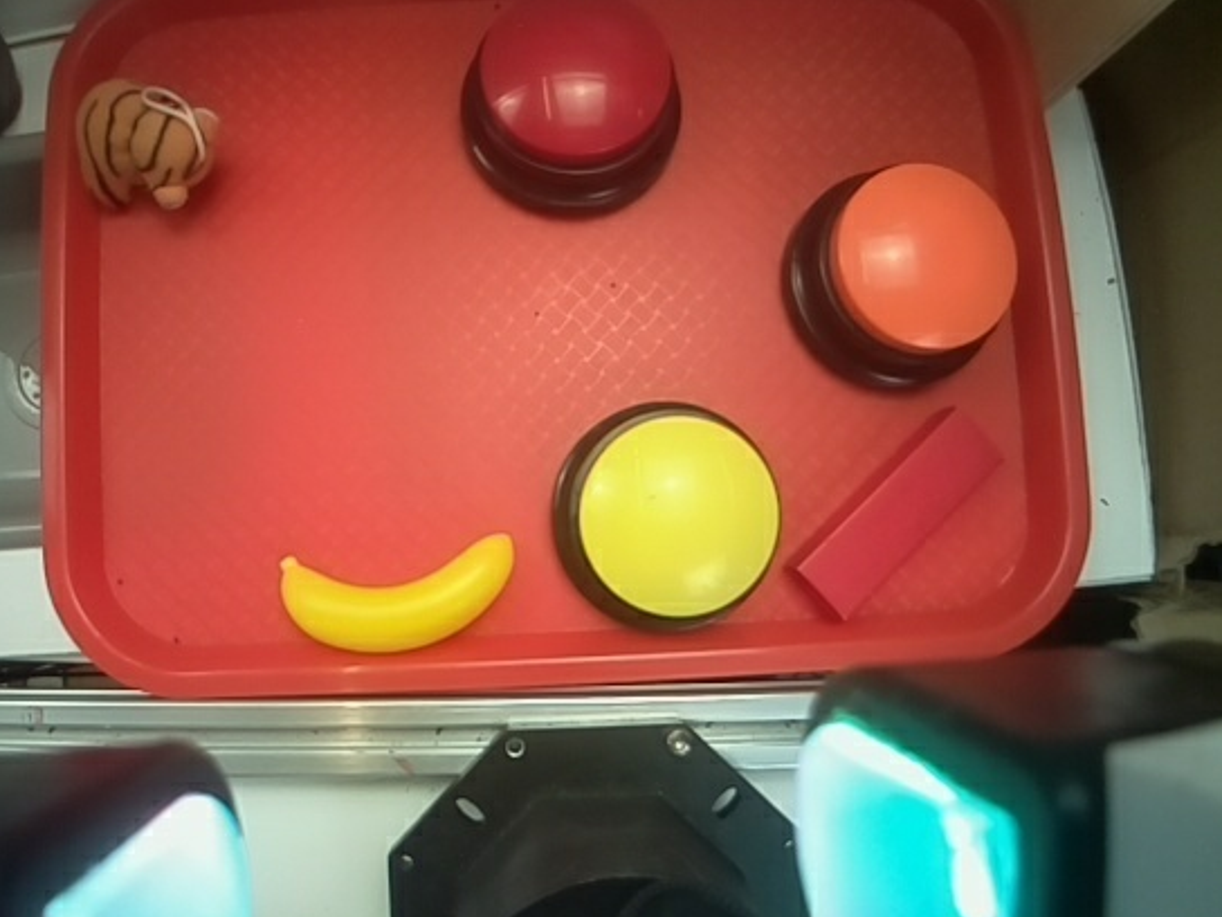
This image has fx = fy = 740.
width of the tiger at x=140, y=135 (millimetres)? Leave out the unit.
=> 39
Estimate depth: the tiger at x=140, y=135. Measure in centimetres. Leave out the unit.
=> 26.4
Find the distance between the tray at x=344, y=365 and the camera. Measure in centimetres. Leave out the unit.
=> 29.6
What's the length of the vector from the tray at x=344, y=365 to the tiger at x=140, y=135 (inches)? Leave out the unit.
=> 4.4
